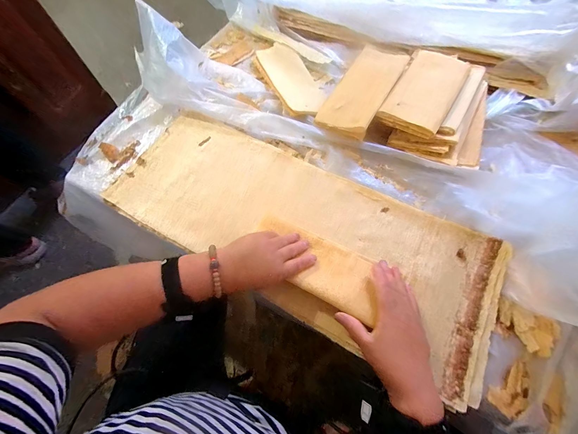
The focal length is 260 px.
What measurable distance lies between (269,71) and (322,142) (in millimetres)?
268

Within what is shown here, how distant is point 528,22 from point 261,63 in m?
0.632

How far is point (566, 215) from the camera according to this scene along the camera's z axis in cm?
37.0

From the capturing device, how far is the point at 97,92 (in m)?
1.133

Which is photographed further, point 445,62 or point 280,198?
point 445,62

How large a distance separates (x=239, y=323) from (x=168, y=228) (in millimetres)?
498

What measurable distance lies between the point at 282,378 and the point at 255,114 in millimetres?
764

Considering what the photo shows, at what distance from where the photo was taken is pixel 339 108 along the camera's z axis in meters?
0.537

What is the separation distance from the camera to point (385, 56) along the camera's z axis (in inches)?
24.31

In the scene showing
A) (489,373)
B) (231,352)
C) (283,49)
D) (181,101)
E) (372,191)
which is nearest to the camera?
(489,373)

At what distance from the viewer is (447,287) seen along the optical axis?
16.68 inches

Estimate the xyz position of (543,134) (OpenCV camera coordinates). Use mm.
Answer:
(573, -187, 578)

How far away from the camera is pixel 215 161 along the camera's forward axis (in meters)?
0.534

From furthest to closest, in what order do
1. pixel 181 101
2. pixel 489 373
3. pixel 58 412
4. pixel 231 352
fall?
pixel 231 352
pixel 181 101
pixel 489 373
pixel 58 412

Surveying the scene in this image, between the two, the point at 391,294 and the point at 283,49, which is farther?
the point at 283,49

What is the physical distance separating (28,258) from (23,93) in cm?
59.0

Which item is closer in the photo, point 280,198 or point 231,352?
point 280,198

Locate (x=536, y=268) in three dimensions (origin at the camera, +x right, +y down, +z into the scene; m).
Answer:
(0.375, 0.078, 0.388)

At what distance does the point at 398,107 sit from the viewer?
0.516 m

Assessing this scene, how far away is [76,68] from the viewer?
40.13 inches

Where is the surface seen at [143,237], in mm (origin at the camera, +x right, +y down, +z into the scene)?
(-488, 68, 860)

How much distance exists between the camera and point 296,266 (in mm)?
392

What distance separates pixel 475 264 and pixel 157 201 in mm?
583
